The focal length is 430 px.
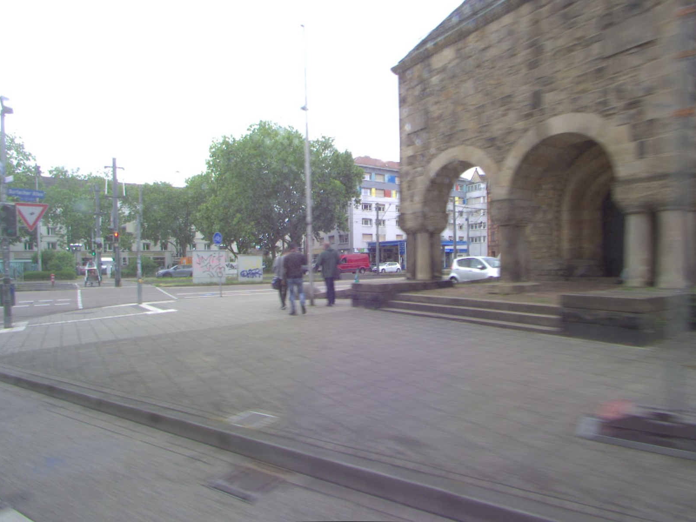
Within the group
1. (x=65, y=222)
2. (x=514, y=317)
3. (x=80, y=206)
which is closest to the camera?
(x=514, y=317)

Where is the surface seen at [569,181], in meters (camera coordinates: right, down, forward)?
(7.23, -2.50, 14.02)

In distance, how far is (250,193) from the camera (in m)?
54.8

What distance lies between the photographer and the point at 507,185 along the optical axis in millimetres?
9655

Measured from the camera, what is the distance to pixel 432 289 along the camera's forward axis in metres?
11.9

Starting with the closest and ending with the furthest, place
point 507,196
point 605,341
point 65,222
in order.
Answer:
point 605,341, point 507,196, point 65,222

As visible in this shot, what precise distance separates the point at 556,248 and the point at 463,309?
23.6 ft

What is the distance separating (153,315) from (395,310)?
23.4 ft

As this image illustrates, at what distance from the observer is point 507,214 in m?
9.63

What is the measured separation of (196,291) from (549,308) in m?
19.5

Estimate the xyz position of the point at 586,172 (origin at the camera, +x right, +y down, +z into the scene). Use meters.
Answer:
(7.53, -2.70, 13.59)

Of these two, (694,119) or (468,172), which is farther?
(468,172)

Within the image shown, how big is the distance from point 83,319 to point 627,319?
1335 centimetres

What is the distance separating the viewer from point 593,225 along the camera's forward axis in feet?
45.5

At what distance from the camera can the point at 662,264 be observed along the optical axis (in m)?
7.26

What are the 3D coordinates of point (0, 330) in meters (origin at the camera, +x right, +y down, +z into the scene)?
(-8.79, 1.69, 10.75)

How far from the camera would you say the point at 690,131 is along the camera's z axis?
118 inches

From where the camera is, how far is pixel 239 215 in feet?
179

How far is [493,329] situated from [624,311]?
2.21 m

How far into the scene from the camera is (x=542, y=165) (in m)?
9.78

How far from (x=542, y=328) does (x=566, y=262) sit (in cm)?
782

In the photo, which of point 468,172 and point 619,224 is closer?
point 468,172

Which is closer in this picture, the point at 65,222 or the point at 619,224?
the point at 619,224
